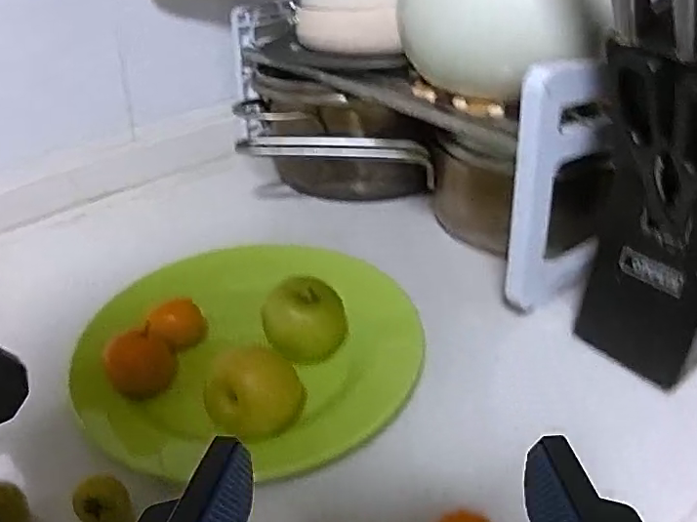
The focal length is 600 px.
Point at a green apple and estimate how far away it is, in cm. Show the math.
Position in the image: (252, 391)
Opposite edges: (211, 373), (298, 414)
Size in pixels = sqrt((298 - 211)^2 + (414 - 373)^2) = 96 px
True size ≈ 4.9 cm
Distance from the camera = focal length * true size / size in pixels = 600 * 4.9 / 96 = 30.6 cm
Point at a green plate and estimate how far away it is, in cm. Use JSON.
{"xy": [360, 387], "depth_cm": 33.2}
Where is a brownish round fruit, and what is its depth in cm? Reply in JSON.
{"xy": [138, 361], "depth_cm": 31.9}
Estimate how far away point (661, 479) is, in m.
0.285
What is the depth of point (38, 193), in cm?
53.3
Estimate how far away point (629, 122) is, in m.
0.291
